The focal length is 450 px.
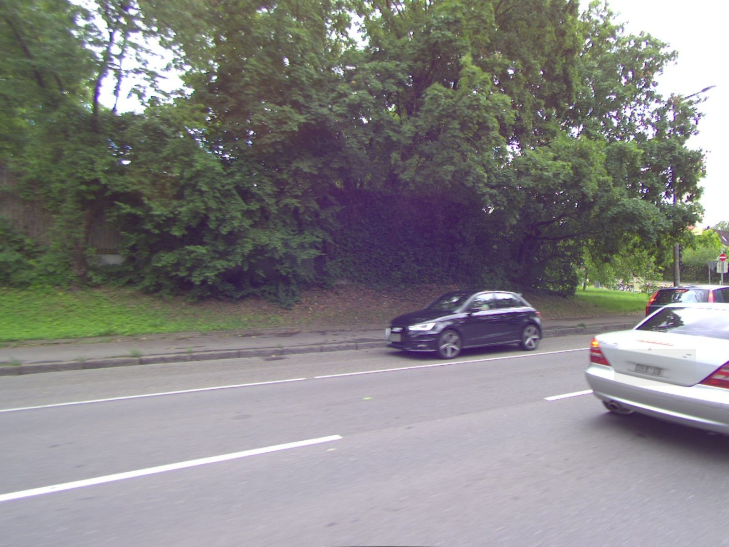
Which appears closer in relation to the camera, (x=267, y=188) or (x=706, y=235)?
(x=267, y=188)

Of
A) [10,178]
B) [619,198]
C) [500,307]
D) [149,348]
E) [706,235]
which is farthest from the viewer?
[706,235]

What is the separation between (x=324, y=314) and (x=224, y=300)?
3.05 metres

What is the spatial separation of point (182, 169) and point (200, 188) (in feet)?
2.04

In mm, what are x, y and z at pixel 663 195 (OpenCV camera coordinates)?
(13851, -3478, 20039)

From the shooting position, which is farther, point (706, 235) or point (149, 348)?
point (706, 235)

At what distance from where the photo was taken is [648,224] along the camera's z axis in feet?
57.2

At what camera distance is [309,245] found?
13947 mm

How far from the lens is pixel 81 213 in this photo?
12257mm

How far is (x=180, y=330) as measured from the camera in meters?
11.6

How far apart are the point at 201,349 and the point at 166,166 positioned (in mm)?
5130

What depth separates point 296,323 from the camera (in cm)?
1303

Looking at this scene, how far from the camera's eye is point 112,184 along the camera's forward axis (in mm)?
11464

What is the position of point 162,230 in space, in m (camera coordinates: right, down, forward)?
(-5.84, -1.20, 13.41)

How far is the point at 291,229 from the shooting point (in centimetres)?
1417

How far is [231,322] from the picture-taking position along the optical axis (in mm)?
12366

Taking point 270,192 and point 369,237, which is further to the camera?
point 369,237

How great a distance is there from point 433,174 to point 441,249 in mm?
6806

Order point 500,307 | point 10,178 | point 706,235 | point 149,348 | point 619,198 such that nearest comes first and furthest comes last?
point 149,348, point 500,307, point 10,178, point 619,198, point 706,235

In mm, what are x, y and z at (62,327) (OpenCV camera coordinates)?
(-6965, 1205, 10772)

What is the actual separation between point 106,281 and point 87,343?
3.93 metres

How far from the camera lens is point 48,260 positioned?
1288 centimetres

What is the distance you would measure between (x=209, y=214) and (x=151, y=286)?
3.19 meters
